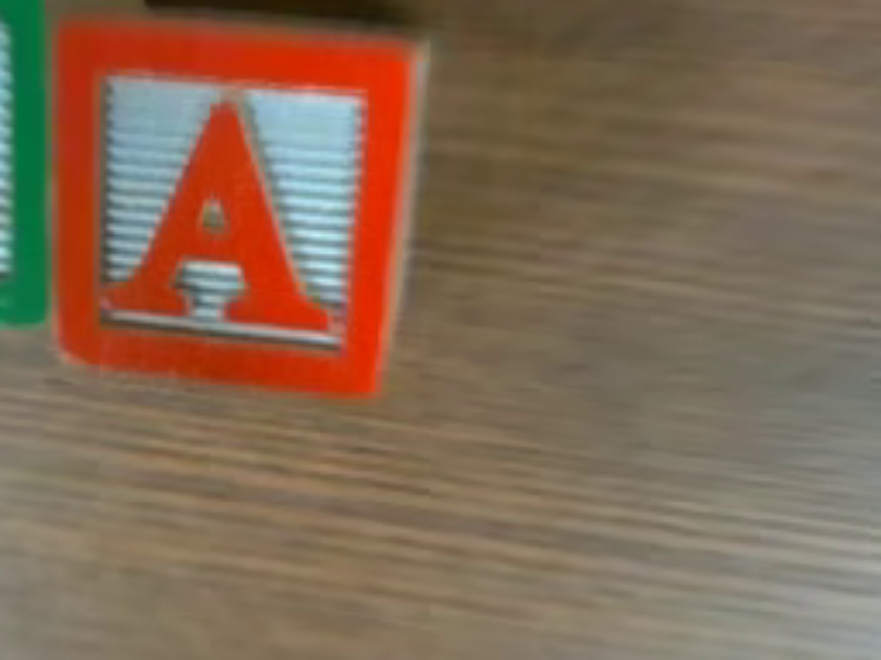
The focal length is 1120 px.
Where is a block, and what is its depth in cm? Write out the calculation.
Position in the image: (232, 122)
Endpoints: (57, 186), (407, 218)
Span in the image = sqrt((407 - 57)^2 + (218 - 186)^2) = 351 px
Real span ≈ 3.2 cm
Depth = focal length * real span / span in the image = 1120 * 3.2 / 351 = 10.2 cm
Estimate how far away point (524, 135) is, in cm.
12.2
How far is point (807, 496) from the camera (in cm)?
13.2
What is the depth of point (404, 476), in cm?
13.9
